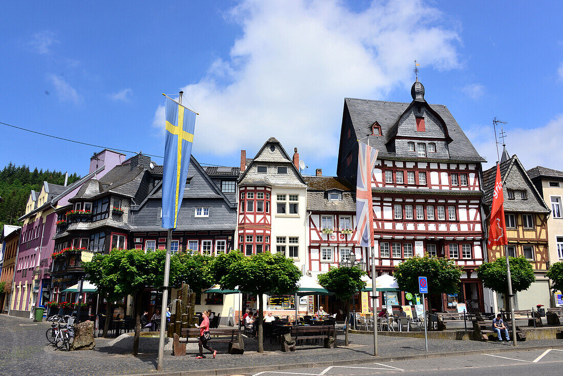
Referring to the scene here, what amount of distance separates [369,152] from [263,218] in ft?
58.3

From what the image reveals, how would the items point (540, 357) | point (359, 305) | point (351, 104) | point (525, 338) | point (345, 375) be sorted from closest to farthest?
point (345, 375) → point (540, 357) → point (525, 338) → point (359, 305) → point (351, 104)

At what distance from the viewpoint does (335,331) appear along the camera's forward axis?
66.8 ft

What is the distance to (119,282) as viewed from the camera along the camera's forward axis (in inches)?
674

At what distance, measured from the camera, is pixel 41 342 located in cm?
2069

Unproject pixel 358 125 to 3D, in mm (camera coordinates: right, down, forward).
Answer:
(7153, -5822, 41719)

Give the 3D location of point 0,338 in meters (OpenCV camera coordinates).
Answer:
(-13.79, 7.40, 22.06)

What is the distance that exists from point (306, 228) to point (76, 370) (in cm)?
2438

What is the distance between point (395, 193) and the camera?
3731cm

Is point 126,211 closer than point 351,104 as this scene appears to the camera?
Yes

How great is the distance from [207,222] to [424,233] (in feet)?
58.2

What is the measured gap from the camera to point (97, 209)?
37406mm

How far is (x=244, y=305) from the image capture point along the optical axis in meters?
34.4

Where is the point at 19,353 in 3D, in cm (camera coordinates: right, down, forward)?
(-974, 615, 1669)

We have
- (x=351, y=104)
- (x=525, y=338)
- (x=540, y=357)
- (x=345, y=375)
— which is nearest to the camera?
(x=345, y=375)

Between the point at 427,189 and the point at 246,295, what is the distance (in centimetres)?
1737

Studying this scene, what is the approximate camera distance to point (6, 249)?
60719 mm

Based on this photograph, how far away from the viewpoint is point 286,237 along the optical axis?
35812mm

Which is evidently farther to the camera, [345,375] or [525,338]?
[525,338]

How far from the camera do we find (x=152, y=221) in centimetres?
3631

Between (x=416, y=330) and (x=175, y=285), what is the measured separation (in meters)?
13.0

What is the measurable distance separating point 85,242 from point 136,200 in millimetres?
5168

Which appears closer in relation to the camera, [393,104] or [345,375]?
[345,375]
